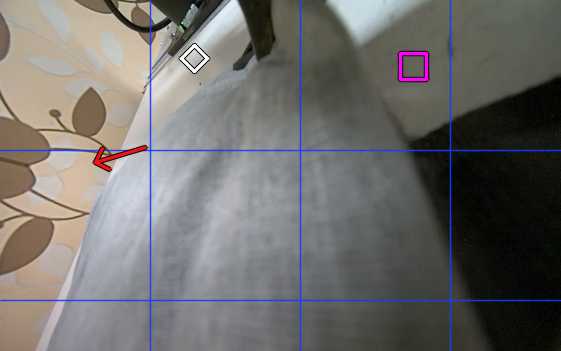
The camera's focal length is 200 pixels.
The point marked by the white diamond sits 28.3 centimeters from the camera.
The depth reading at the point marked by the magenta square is 7.0 centimeters.
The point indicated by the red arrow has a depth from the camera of 48.1 centimeters.
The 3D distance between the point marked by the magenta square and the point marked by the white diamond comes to 30.1 centimeters.
